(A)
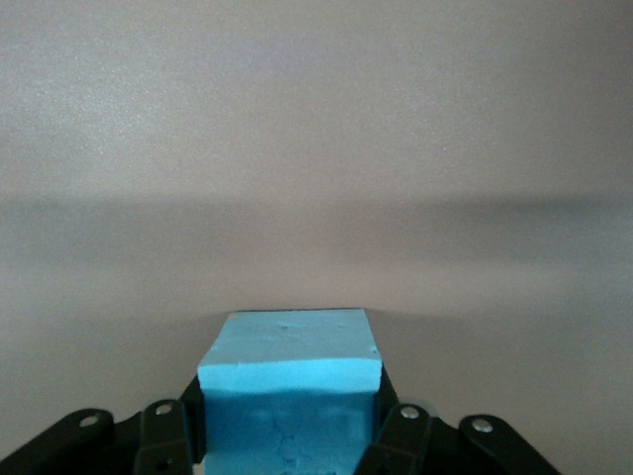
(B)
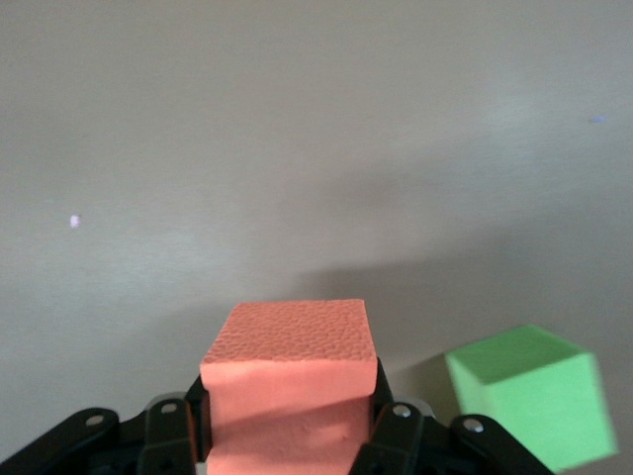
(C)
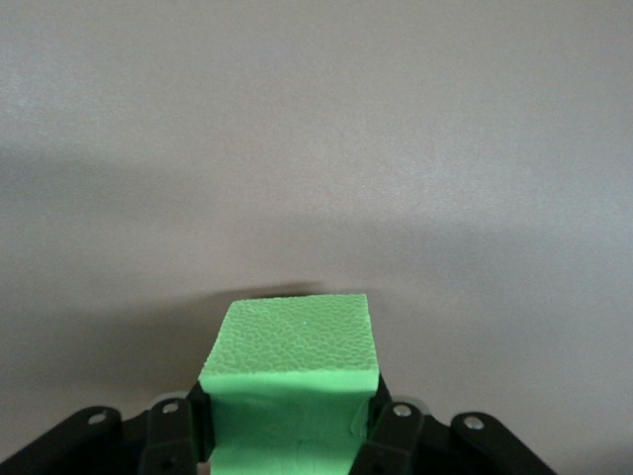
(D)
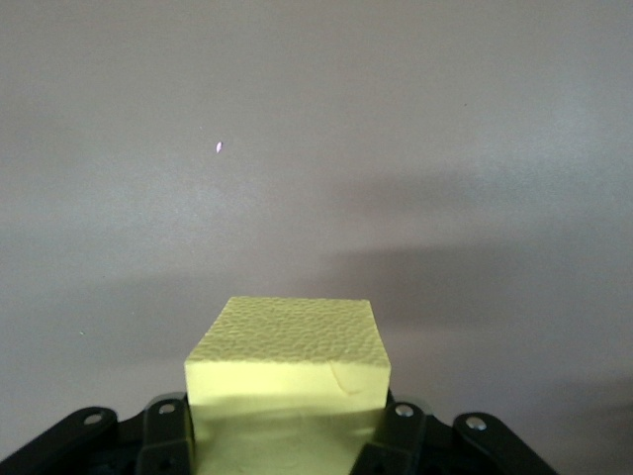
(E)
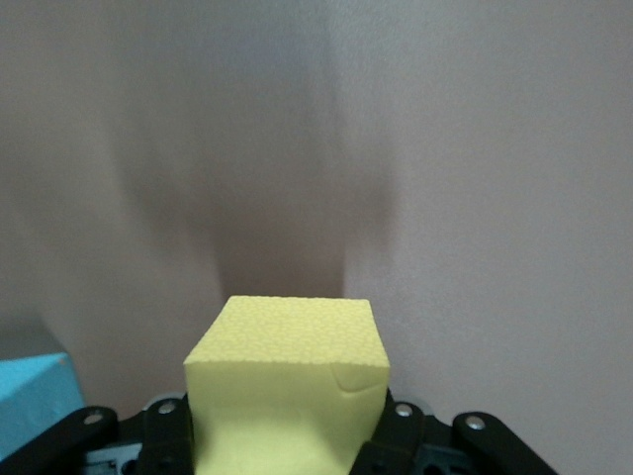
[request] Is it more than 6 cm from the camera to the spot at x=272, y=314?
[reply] yes
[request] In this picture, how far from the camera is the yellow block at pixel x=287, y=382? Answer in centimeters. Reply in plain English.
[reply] Close to 10.4 cm.
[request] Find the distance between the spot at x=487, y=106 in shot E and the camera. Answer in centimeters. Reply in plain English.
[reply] Approximately 18.9 cm.
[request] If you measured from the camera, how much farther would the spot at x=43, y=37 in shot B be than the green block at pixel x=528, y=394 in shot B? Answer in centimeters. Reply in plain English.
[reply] The spot at x=43, y=37 in shot B is 4.2 cm farther back.
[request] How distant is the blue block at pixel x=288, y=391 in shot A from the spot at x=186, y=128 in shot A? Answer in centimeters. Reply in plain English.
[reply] About 11.3 cm apart.
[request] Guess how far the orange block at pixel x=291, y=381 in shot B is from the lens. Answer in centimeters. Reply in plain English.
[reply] 12.8 cm or so.
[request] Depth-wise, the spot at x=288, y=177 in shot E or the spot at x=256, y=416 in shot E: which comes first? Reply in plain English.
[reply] The spot at x=256, y=416 in shot E is in front.
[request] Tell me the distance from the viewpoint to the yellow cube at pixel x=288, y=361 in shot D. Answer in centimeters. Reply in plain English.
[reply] 10.5 cm or so.
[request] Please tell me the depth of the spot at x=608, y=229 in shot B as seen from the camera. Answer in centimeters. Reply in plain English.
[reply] Approximately 26.3 cm.
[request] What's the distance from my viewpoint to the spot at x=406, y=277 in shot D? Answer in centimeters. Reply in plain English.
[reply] Around 33.5 cm.
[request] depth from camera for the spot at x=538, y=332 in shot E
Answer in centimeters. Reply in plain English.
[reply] Roughly 21.2 cm.
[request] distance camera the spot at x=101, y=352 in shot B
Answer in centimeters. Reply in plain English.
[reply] Depth: 26.0 cm.
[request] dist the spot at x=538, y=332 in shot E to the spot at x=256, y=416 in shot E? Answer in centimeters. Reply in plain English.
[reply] I get 17.5 cm.
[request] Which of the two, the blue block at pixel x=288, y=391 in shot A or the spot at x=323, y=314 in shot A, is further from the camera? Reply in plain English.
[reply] The more distant is the spot at x=323, y=314 in shot A.
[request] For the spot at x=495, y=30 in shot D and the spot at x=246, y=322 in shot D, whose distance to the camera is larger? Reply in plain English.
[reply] The spot at x=495, y=30 in shot D, I'd say.
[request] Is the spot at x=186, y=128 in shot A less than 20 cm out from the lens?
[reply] yes
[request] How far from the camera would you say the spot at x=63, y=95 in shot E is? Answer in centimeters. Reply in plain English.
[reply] Approximately 19.8 cm.
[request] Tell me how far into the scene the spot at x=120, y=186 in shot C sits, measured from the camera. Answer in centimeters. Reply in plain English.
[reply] 17.3 cm or so.
